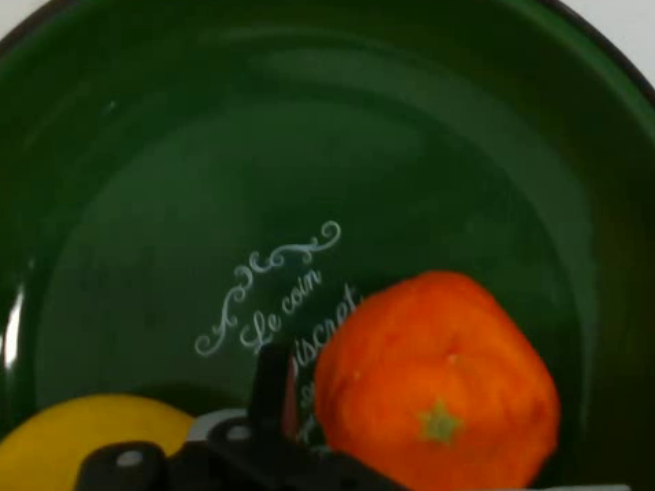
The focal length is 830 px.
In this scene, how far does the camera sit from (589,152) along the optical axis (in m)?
0.220

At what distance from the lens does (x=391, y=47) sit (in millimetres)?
232

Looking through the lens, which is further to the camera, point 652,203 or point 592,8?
point 592,8

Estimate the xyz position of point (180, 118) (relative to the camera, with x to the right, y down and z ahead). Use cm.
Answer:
(-4.3, -3.7, 24.2)

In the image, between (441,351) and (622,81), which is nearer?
(441,351)

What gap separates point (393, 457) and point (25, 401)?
117 mm

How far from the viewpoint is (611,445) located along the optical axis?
0.218m

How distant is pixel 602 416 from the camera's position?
0.220 metres

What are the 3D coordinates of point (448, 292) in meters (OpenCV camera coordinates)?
(0.028, 0.011, 0.188)

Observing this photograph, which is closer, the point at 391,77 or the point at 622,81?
the point at 622,81

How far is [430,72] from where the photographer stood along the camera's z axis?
232 mm

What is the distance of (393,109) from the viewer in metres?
0.236

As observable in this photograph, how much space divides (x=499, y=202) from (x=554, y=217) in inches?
0.60

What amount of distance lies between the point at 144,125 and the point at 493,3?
10.3 cm

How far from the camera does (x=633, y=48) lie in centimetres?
23.7

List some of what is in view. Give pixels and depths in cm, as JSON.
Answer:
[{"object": "yellow fruit", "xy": [52, 473], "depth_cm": 17.2}, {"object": "green plate", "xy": [176, 114], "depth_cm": 24.2}, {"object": "orange fruit", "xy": [437, 381], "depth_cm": 18.2}]

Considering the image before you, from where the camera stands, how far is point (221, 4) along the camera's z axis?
9.09 inches

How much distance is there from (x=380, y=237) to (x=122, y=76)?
8.6cm
